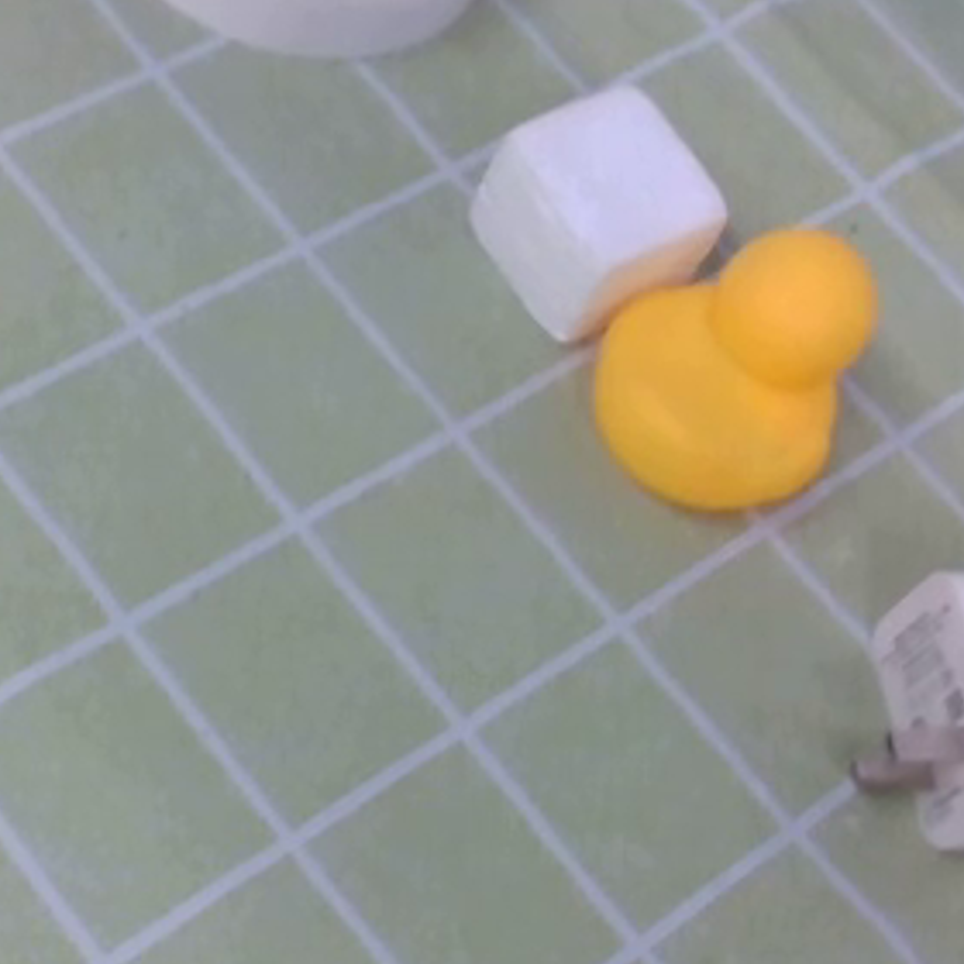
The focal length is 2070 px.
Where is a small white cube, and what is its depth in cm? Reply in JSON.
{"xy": [593, 211], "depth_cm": 40.7}
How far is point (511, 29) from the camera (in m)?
0.457
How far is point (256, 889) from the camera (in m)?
0.355
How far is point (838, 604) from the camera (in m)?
0.410
